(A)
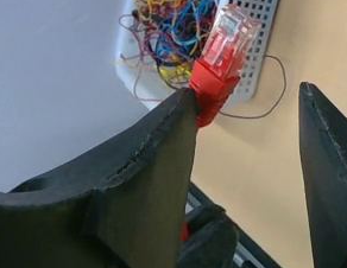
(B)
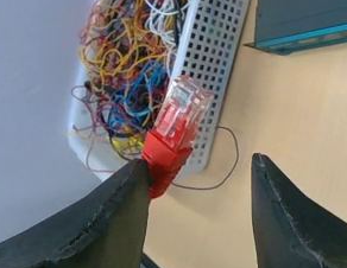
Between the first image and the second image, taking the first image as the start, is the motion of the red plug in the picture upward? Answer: no
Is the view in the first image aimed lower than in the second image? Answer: yes
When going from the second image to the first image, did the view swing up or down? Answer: down
